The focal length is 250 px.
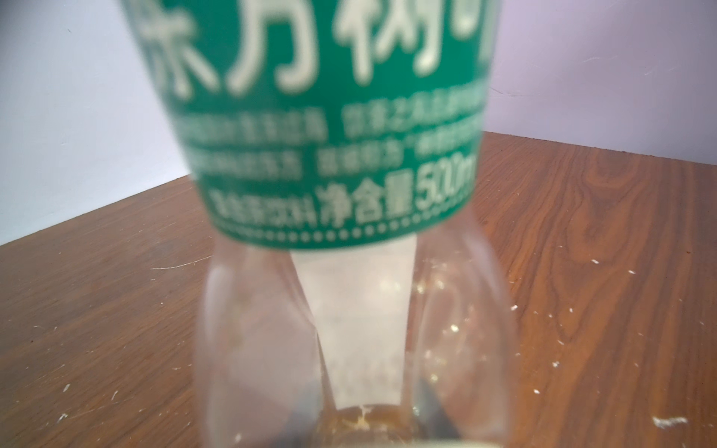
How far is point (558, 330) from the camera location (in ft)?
0.581

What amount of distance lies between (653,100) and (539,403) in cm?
47.2

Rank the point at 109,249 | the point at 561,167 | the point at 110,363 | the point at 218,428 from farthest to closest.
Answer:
1. the point at 561,167
2. the point at 109,249
3. the point at 110,363
4. the point at 218,428

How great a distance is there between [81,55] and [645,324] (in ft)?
2.288

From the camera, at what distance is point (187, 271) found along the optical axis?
251 millimetres

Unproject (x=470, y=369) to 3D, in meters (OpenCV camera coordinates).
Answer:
(0.072, 0.077, 0.161)

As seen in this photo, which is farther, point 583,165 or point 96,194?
point 96,194

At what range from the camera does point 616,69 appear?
1.202 ft

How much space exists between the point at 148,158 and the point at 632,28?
76.7 centimetres

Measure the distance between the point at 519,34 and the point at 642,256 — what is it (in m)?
0.385

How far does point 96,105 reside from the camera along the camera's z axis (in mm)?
386

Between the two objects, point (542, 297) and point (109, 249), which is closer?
point (542, 297)

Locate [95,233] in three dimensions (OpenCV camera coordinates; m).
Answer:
(-0.335, -0.011, 0.319)

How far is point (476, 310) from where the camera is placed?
19.0cm

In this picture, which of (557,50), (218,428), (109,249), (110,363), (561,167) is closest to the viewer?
(218,428)

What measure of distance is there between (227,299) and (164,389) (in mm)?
68

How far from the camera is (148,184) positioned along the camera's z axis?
0.458 meters

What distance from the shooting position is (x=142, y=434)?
0.147 metres

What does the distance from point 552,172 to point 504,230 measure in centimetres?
16.5

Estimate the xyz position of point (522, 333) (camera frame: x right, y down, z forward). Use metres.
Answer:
(0.115, 0.060, 0.176)

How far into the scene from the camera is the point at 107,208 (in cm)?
36.7

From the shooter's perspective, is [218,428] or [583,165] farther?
[583,165]

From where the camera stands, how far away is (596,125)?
0.407 m
